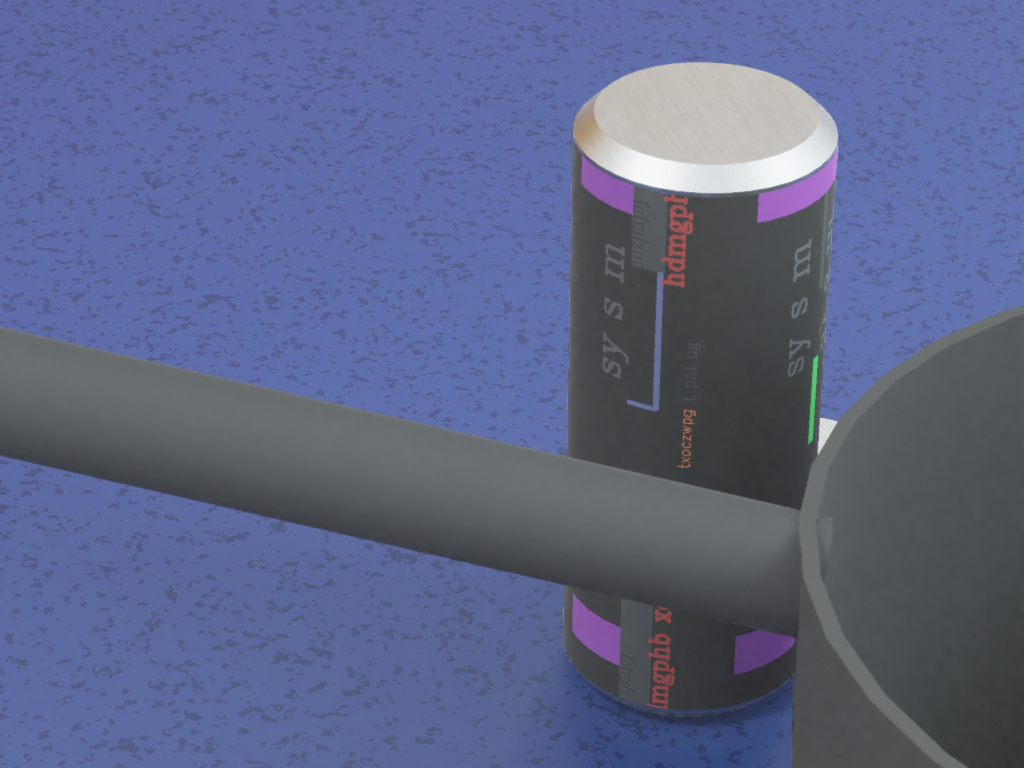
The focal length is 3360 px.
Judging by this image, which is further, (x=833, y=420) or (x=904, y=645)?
(x=833, y=420)

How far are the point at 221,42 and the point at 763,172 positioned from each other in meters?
0.379

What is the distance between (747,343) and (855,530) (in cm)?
6.1

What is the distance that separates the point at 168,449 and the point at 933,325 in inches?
13.14

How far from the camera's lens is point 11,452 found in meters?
0.580

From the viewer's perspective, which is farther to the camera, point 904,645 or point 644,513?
point 904,645

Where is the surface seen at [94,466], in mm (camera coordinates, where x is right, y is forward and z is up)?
(-72, 579, -14)

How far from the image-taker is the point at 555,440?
81.4 centimetres

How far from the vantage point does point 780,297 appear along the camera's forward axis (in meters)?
0.667

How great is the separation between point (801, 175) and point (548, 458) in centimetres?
10.4

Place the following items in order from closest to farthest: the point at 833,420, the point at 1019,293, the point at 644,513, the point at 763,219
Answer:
the point at 644,513 < the point at 763,219 < the point at 833,420 < the point at 1019,293

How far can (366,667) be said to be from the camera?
735 millimetres

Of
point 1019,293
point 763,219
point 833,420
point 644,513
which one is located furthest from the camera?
point 1019,293

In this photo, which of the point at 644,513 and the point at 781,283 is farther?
the point at 781,283

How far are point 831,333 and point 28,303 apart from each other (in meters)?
0.207

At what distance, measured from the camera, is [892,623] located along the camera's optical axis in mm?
650

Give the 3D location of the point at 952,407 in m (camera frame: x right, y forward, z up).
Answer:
(0.084, 0.638, -0.004)

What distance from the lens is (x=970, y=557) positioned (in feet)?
2.171

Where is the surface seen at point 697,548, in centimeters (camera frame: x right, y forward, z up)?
(3.2, 57.5, -2.8)

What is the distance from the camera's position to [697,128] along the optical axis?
0.664 m

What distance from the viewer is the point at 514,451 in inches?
22.87

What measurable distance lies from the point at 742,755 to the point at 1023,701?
61 millimetres

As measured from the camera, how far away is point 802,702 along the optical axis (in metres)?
0.576
